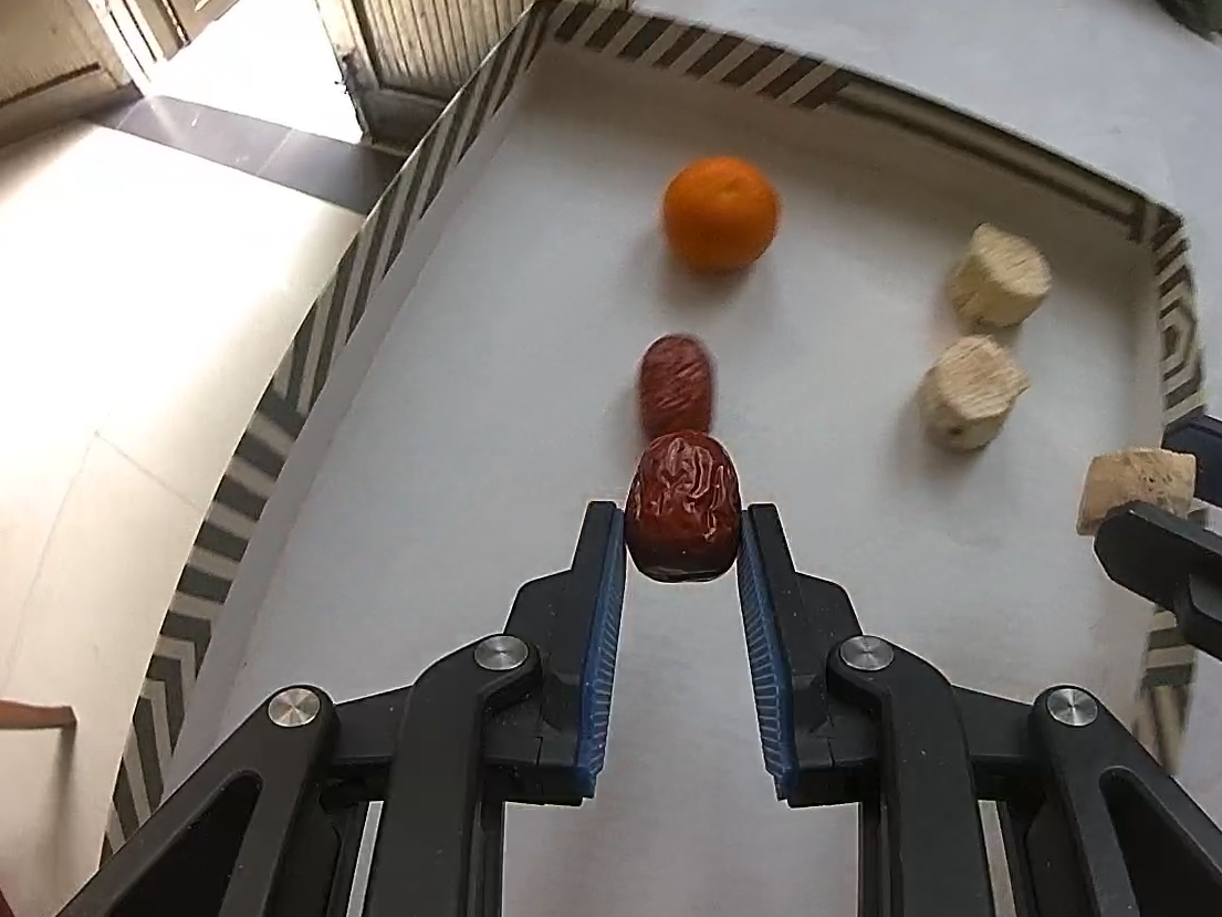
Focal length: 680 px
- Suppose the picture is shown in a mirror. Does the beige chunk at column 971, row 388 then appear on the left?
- Yes
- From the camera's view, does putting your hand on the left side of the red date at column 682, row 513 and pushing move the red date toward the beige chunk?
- Yes
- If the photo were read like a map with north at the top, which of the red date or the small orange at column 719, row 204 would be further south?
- The red date
